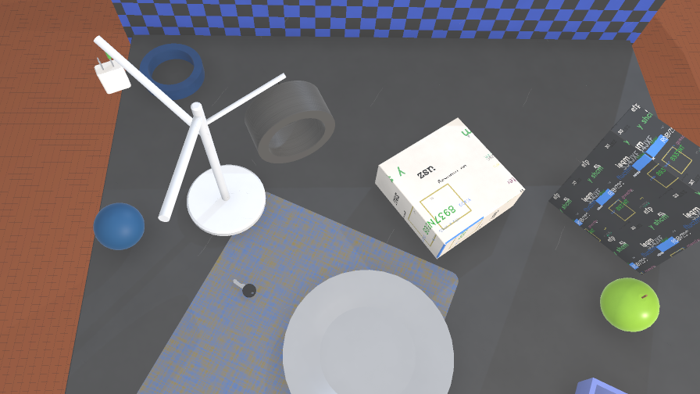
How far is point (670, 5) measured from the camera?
2.117m

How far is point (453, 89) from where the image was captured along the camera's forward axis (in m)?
0.946

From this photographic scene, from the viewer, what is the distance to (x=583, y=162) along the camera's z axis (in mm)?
744

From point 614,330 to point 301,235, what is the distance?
1.544 ft

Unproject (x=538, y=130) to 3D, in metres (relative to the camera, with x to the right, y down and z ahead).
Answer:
(0.323, -0.114, 0.917)

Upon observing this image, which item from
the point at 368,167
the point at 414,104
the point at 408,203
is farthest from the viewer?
the point at 414,104

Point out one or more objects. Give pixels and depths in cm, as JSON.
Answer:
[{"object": "box", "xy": [637, 191], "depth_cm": 70.6}, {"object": "plate", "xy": [367, 338], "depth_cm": 73.6}]

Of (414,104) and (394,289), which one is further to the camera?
(414,104)

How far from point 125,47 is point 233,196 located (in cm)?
132.3

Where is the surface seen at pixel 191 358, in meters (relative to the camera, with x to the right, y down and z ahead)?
(-0.211, 0.215, 0.715)

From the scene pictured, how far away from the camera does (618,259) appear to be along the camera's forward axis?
2.677 ft

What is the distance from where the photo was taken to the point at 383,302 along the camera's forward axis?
0.757 metres

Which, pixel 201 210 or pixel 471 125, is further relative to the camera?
pixel 471 125

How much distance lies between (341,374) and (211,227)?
281 mm

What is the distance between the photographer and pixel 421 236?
803mm

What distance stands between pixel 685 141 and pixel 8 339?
1568mm

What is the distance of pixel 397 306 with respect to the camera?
0.754 metres

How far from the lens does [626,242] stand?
785mm
